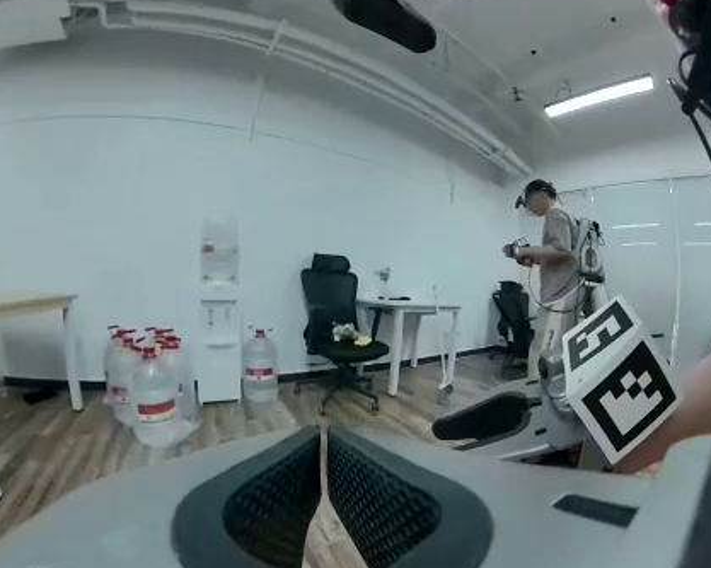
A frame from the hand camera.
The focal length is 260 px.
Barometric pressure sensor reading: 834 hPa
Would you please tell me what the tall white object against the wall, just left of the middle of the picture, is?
A water dispenser
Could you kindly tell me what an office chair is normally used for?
It is normally used for sitting on, often while working at a desk.
Checking: how far is pixel [196, 106] from the black wheeled office chair at [335, 321]? (in m) No need to be exact. Leave out the unit.
2.1
Work out how far pixel [236, 231] is from the camera's viewpoint. (in m) No need to be exact. Leave out the unit.
1.6
Depth estimate for the black wheeled office chair at [335, 321], please. (in m) No need to be exact. Leave out the unit.
2.0
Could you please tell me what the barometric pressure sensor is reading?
The barometric pressure sensor is reading 834 hPa.
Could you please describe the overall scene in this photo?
This is a wide-angle view of a room with pale walls and a wood-look floor, furnished with tables, office chairs and a water dispenser with large bottles beside it. A person wearing headgear and a backpack-like device stands on the right, holding something in their hands. Part of a gripper fills the bottom of the view, and a cube with black-and-white markers is on the right.
Need depth of pixel [196, 106] from the camera. (in m) No need to be exact. Leave out the unit.
1.6
